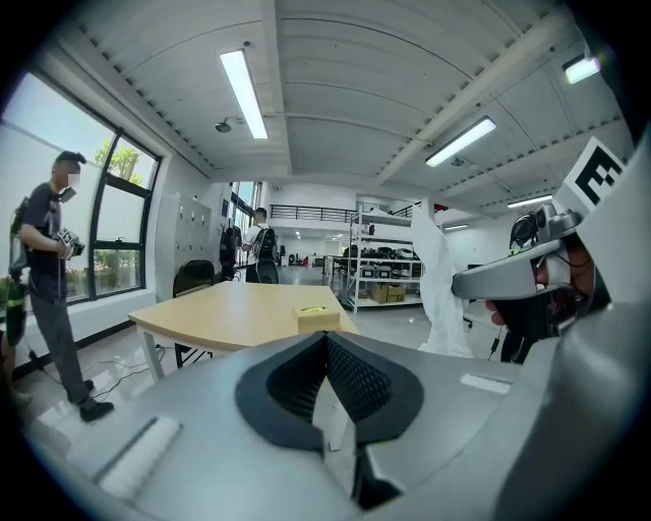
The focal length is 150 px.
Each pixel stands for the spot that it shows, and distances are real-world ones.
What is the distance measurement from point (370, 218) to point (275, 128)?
214.6 centimetres

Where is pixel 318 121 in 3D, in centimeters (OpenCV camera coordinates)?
(-9.2, -181.9, 161.4)

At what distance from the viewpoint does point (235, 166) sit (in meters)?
2.601

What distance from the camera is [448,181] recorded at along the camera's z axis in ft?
8.802

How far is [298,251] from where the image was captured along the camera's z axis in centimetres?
512.6

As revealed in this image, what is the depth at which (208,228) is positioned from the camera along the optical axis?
7.669 feet

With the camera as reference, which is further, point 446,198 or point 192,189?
point 446,198

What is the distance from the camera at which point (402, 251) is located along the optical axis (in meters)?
2.839

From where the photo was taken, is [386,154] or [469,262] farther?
[469,262]

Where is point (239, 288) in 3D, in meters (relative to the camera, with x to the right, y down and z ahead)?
(-0.646, 0.215, 1.053)

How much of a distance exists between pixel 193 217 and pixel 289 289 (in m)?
2.103

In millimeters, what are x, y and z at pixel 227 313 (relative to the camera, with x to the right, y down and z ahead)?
(-439, 242, 596)

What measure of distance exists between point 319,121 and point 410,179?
2.353m

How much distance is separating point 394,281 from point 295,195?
3.858m

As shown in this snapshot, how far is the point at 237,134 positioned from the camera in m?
1.723

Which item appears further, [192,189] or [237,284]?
[192,189]

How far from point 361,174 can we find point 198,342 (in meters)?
3.552

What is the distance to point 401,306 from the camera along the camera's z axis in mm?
2864

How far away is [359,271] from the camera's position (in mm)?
2581

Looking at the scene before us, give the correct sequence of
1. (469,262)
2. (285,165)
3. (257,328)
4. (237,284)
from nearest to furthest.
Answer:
(257,328) < (237,284) < (285,165) < (469,262)

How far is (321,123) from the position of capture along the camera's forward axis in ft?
5.420

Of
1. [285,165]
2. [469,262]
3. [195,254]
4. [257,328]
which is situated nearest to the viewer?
[257,328]

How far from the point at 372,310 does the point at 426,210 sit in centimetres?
279.4
